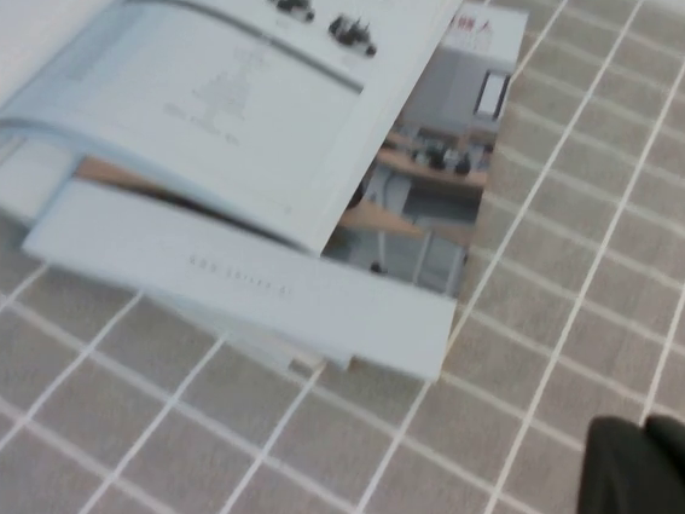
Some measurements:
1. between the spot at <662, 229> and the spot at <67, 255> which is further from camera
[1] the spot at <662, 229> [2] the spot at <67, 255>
1
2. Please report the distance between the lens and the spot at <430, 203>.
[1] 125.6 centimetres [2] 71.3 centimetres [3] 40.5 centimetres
3
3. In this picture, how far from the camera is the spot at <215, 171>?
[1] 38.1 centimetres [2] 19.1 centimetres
1
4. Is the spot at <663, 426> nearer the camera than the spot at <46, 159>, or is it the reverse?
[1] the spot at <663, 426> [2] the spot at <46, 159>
1
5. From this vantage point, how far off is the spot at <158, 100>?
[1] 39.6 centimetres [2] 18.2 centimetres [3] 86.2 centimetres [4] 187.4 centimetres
1
